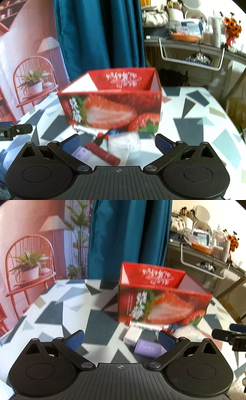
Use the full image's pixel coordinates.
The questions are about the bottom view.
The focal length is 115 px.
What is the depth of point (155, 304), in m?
0.31
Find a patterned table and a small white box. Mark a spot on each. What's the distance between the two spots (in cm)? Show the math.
Patterned table: pixel (64, 307), depth ≈ 38.9 cm
Small white box: pixel (133, 336), depth ≈ 28.4 cm
Offset across the image ≈ 24.9 cm
Depth offset = 38.9 - 28.4 = 10.5 cm
Total distance = √(offset across the image² + depth offset²) = √(24.9² + 10.5²) = 27.0 cm
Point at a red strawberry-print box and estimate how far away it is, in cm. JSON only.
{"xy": [162, 306], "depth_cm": 31.2}
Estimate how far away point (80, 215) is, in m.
0.76
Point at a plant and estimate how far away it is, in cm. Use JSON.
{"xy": [28, 265], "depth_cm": 58.3}
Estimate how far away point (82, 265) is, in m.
1.05
